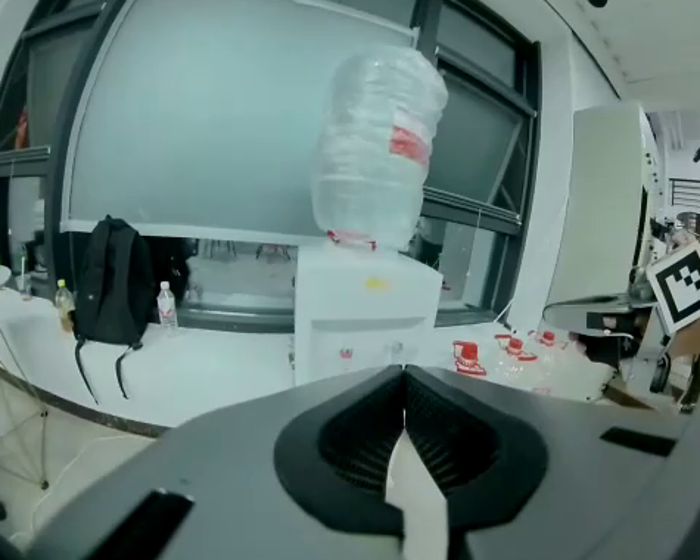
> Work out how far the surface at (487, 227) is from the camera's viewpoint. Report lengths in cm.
108.3 centimeters
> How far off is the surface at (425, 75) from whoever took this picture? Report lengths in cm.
32.0 centimeters
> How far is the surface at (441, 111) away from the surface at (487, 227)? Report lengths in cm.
91.4 centimeters
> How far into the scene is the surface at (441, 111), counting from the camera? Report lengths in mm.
385 millimeters
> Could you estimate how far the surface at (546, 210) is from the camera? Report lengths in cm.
95.4 centimeters
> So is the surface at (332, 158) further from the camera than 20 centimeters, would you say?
yes
